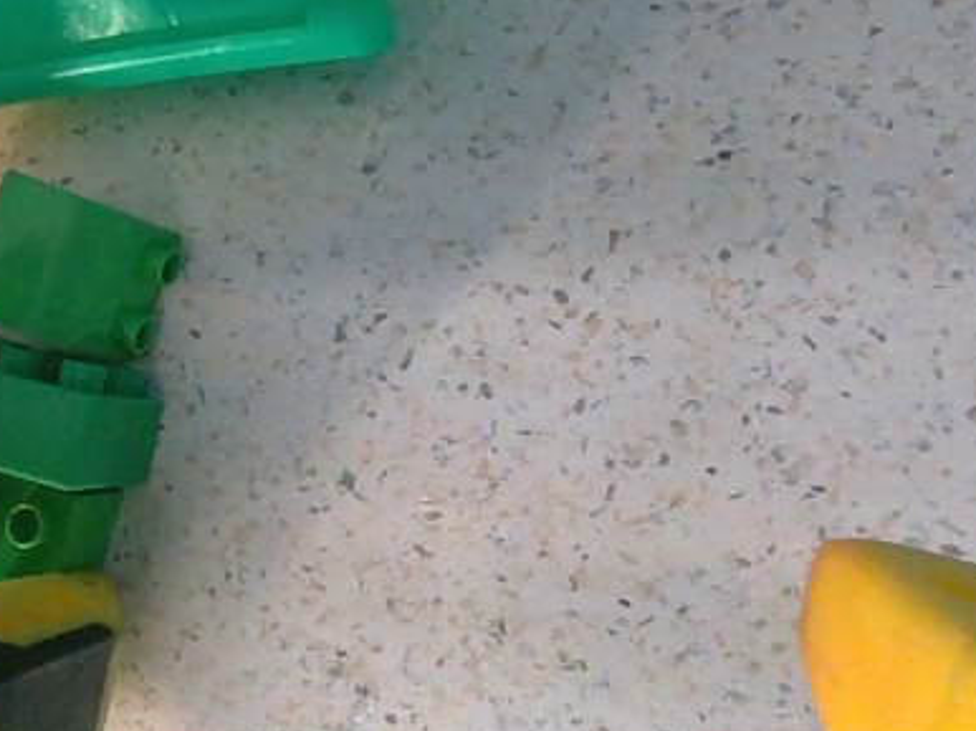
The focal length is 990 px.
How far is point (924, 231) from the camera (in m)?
0.186
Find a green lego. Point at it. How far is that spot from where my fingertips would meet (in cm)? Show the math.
Where the fingertips would meet: at (385, 595), depth ≈ 9.3 cm
Green lego: at (67, 269), depth ≈ 21.0 cm
Forward = object depth − fingertip depth = 21.0 − 9.3 = 11.7 cm
Right of the fingertips ≈ -6.6 cm
Down from the fingertips ≈ -2.6 cm
Straight-line distance = √(forward² + right² + down²) = √(11.7² + (-6.6)² + (-2.6)²) = 13.7 cm
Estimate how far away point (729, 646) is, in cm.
18.2
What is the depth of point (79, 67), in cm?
20.7
